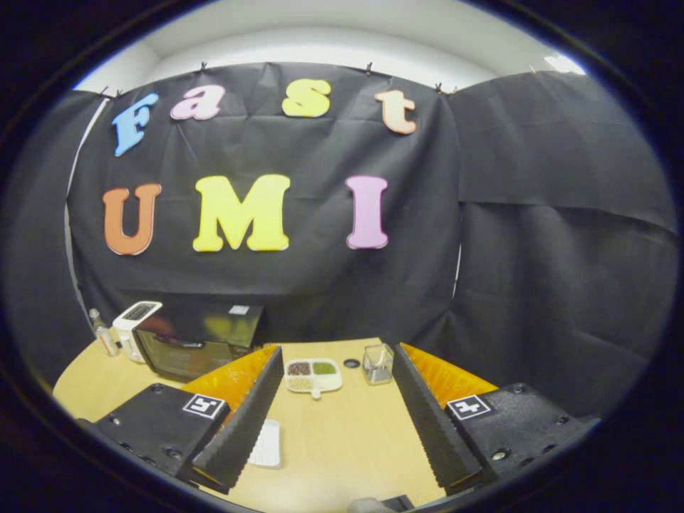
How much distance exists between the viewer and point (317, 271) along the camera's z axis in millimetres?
817

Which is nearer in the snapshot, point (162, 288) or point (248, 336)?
point (248, 336)

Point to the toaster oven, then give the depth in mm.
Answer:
[193, 345], 395 mm

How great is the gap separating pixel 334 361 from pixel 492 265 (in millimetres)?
680

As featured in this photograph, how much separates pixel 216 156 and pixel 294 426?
99.2 cm

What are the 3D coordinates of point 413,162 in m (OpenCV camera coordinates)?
(0.284, -0.428, 0.810)

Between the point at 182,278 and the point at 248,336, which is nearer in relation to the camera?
the point at 248,336

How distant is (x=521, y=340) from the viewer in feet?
1.80

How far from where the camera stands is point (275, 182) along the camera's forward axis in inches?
30.02

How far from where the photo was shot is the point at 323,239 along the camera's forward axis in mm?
814

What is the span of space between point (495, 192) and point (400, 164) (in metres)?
0.39

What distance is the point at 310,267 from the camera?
2.666ft

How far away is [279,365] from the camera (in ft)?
0.42

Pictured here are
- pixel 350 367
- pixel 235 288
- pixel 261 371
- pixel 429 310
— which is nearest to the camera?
pixel 261 371

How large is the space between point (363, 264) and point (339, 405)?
1.866 feet

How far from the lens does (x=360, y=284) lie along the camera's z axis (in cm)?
86.7

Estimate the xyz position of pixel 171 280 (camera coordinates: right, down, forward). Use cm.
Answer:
(-64.8, 10.1, 68.7)

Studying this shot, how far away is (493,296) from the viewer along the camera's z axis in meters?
0.70
